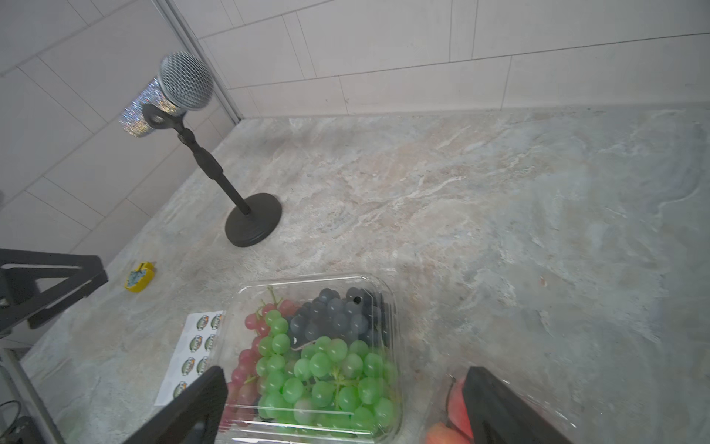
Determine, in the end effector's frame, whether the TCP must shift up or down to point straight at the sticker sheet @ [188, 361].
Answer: down
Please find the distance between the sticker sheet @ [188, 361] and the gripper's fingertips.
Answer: 37 centimetres
